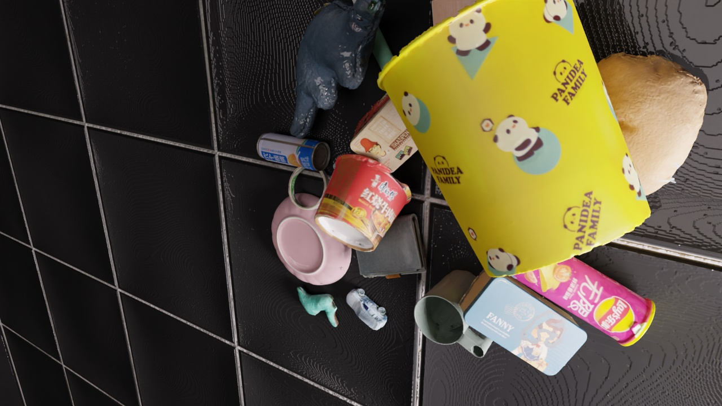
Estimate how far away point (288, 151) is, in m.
0.92
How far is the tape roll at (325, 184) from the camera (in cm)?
95.6
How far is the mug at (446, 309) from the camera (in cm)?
81.7
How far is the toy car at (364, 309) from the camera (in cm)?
98.1
